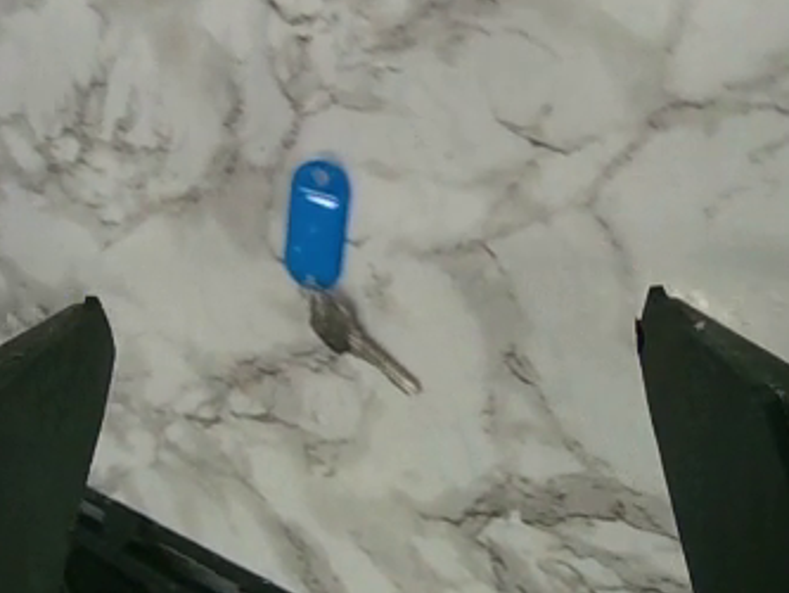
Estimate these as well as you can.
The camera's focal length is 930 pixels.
How distant is the key from the gripper fingertips? Answer: 189 millimetres.
Determine the axial distance between the fingertips and the small blue oblong tag. Answer: 130 millimetres.
The small blue oblong tag sits on which side of the fingers, left or right? Answer: Left.
